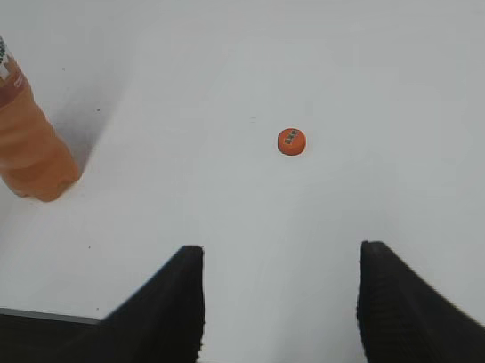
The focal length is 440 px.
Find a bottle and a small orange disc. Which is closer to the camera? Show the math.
Bottle: pixel (38, 167), depth ≈ 38.5 cm
Small orange disc: pixel (291, 142), depth ≈ 43.8 cm
Depths: 38.5 < 43.8
Answer: bottle
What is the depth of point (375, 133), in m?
0.455
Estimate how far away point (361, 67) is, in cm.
51.4
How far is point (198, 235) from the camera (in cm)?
38.7
